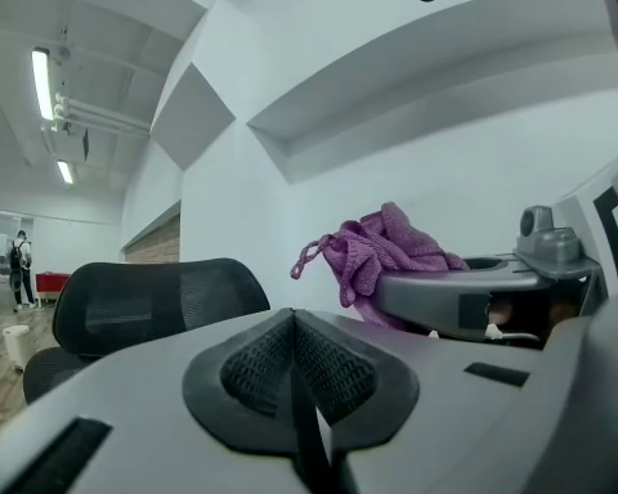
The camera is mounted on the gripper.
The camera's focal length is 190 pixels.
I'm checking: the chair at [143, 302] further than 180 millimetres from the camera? Yes
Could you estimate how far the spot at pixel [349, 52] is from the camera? 259 millimetres
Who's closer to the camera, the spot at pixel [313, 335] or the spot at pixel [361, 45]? The spot at pixel [313, 335]
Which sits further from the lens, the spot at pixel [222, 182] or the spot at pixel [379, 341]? The spot at pixel [222, 182]
